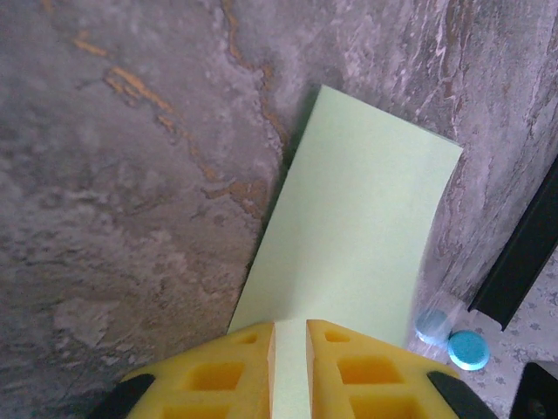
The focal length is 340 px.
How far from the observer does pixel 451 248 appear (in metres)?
0.209

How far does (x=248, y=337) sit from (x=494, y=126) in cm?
15.1

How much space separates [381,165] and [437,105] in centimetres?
3.6

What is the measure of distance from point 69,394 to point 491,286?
46.7 cm

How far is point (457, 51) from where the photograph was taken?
9.9 cm

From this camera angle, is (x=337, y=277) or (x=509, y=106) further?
(x=509, y=106)

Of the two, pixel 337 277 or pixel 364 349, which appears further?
pixel 337 277

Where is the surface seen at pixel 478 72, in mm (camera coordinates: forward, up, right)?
(117, 47, 67)

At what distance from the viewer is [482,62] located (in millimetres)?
116

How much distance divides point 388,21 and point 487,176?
0.156m

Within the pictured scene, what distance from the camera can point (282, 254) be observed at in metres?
0.078

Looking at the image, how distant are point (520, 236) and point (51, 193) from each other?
1.561ft

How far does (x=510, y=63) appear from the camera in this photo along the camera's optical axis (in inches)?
5.33

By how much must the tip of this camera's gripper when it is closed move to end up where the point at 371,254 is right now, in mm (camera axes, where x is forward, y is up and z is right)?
(10, 22, 25)

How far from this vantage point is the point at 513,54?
0.134 metres

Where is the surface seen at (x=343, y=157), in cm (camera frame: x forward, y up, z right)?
(7.7, 1.2, 1.4)

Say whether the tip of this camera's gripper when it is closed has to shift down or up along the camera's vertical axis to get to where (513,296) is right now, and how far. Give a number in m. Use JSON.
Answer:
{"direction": "down", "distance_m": 0.067}

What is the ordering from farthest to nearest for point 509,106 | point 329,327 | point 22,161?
point 509,106, point 329,327, point 22,161

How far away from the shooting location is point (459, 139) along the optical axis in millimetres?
133

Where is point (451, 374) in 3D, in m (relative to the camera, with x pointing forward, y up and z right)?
(0.061, -0.030, 0.030)

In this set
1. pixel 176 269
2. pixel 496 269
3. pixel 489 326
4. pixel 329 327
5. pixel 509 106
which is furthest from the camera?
pixel 489 326

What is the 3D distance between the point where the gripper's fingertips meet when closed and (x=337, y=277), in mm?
22

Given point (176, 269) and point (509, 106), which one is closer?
point (176, 269)

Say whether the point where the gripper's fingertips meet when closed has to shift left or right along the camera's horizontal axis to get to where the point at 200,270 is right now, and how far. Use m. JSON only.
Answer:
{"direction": "left", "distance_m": 0.017}

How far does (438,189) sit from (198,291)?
0.284 ft

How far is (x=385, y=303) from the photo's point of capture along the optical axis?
11.9 cm

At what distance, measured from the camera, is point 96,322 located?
0.054m
